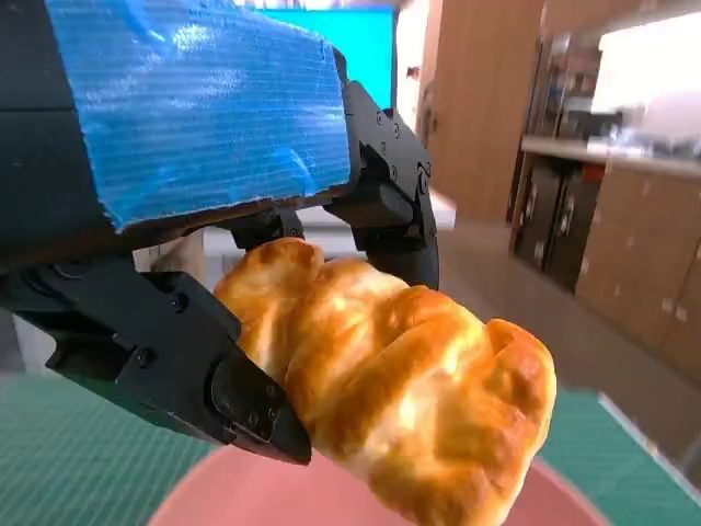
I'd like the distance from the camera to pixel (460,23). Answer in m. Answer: ~3.267 metres
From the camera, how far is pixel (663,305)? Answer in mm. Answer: ~1856 millimetres
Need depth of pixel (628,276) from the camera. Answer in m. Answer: ~2.063 metres
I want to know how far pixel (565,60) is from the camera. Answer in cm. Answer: ~309.2 centimetres
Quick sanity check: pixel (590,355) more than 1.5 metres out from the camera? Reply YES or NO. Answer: YES
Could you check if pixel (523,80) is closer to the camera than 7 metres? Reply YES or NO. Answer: YES
